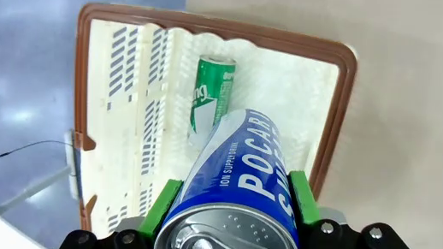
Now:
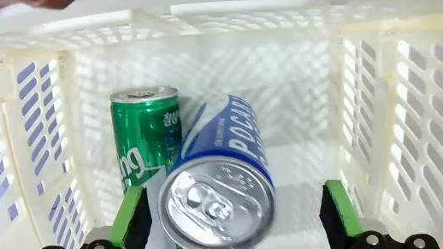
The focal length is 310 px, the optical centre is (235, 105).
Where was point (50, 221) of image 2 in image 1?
[145, 111]
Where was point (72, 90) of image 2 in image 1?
[178, 46]
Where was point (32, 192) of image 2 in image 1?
[143, 92]
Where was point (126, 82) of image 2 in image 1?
[210, 50]
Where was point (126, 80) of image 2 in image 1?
[210, 49]
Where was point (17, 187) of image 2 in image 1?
[137, 87]
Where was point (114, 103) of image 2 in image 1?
[200, 60]
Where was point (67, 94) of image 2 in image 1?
[175, 47]
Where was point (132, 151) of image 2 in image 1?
[203, 87]
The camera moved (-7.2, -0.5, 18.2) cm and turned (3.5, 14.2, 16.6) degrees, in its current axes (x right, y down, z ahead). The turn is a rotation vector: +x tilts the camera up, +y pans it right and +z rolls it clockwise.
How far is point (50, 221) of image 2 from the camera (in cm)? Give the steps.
Same point in image 1: (145, 111)
Lens distortion: too large to triangulate
Depth by eye ~ 19.9 cm
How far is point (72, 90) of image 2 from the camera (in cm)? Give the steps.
Same point in image 1: (178, 46)
Lens distortion: too large to triangulate
Depth by eye ~ 24.6 cm
